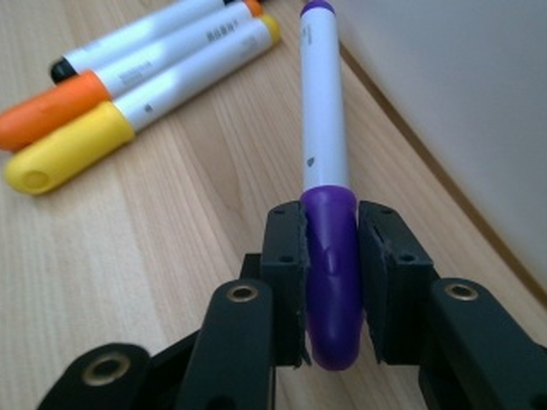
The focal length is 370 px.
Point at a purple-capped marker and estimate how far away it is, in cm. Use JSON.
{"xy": [333, 304], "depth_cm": 8.8}
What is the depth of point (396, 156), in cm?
16.0
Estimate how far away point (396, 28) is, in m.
0.141
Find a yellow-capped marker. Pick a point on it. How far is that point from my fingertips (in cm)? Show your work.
Where the fingertips would meet: pixel (329, 227), depth ≈ 11.2 cm
Yellow-capped marker: pixel (43, 167), depth ≈ 13.5 cm
Ahead = object depth − fingertip depth = 13.5 − 11.2 = 2.3 cm
Right of the fingertips ≈ -10.2 cm
Down from the fingertips ≈ -2.1 cm
Total distance = √(ahead² + right² + down²) = √(2.3² + (-10.2)² + (-2.1)²) = 10.7 cm
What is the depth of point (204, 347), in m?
0.055
